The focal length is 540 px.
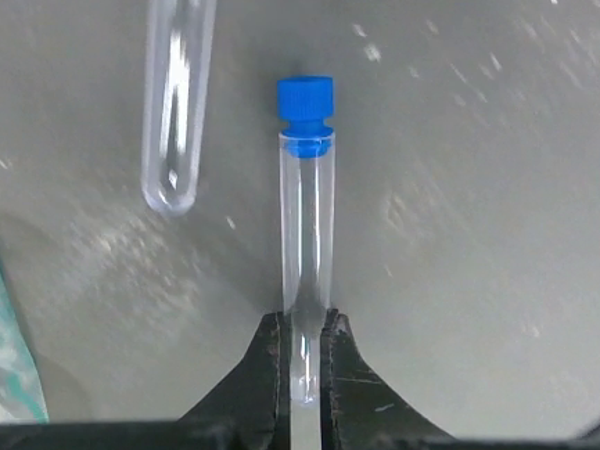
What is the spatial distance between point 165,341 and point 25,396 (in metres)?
0.045

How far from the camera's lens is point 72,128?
0.134 meters

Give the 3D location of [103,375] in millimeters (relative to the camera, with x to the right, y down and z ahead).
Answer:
(-59, 45, 161)

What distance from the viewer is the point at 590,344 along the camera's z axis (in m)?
0.158

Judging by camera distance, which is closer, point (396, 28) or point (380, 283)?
point (396, 28)

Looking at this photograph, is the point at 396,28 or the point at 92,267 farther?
the point at 92,267

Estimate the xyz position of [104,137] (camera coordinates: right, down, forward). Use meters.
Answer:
(-0.048, -0.021, 0.135)

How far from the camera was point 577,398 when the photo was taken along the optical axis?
0.540 feet

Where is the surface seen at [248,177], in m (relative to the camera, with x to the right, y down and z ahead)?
(-0.013, -0.012, 0.139)

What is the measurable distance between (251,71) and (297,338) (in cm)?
6.3

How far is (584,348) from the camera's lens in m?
0.158

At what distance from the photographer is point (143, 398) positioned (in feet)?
0.537

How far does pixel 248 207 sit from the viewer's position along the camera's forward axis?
0.142 meters

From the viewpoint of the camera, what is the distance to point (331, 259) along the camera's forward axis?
0.145 metres

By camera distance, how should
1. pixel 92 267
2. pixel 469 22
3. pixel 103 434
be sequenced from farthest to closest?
pixel 92 267, pixel 469 22, pixel 103 434

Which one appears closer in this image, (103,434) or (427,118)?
(103,434)

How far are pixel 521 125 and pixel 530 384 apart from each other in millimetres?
80

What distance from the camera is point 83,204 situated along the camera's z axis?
0.141 metres

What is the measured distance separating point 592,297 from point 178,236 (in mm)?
118

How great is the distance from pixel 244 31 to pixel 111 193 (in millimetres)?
53

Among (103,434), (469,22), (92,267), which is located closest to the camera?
(103,434)

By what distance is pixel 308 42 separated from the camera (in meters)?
0.128
